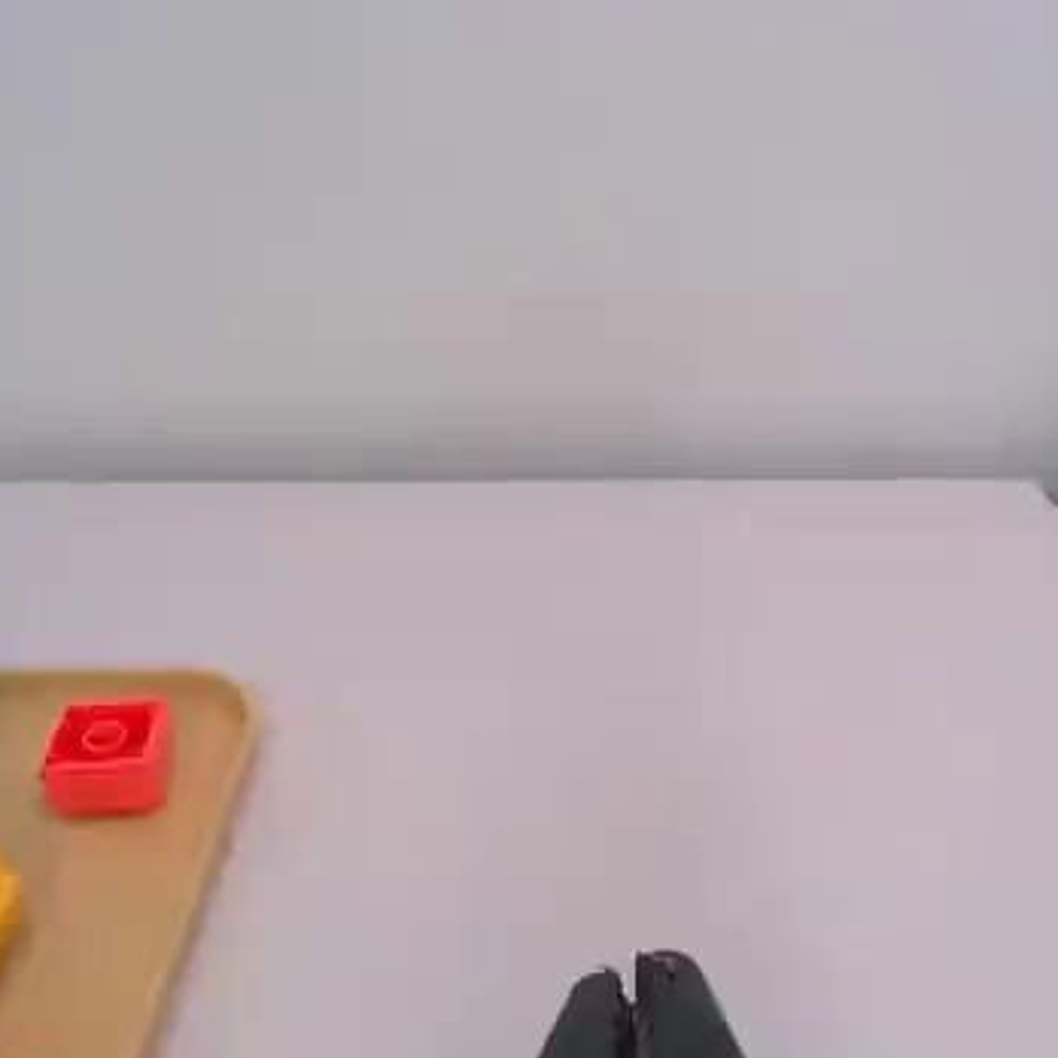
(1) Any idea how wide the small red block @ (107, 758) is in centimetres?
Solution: In reality, the small red block @ (107, 758) is 3.9 centimeters wide.
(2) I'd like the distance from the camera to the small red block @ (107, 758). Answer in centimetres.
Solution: The estimated depth of the small red block @ (107, 758) from the camera is 36.2 centimeters.
